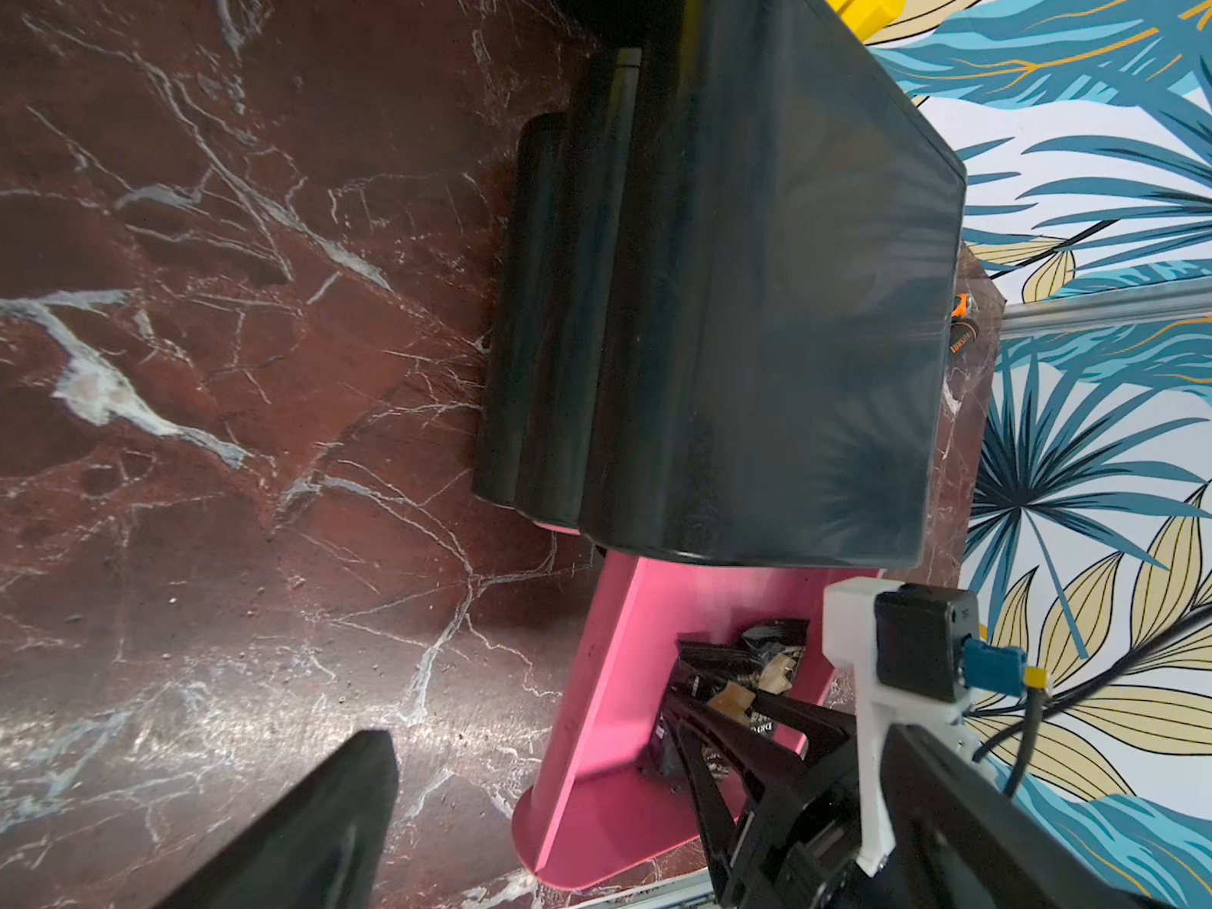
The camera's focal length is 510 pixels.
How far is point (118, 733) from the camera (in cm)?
21.9
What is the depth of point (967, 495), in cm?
74.3
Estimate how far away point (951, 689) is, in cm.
16.9
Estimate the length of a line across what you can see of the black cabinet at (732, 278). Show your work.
Actual size ≈ 22.1 cm
Edges: (511, 248), (950, 309)
Size in pixels = sqrt((950 - 511)^2 + (309 - 248)^2) = 443 px
